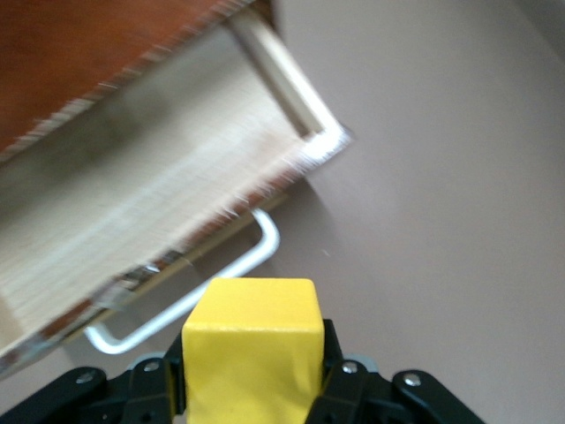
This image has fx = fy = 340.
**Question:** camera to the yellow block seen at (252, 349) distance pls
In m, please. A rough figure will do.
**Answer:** 0.12 m

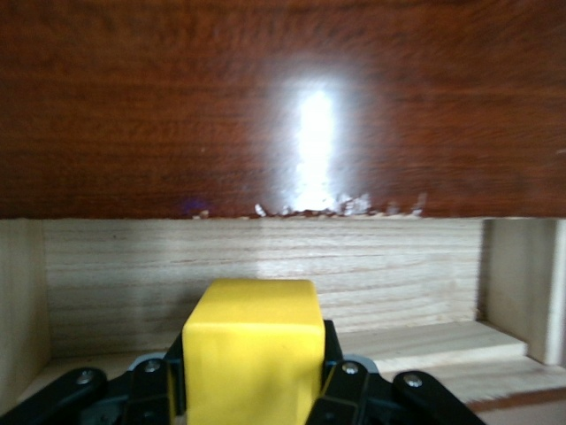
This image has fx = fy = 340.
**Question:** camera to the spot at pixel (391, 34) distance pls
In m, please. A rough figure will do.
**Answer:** 0.14 m

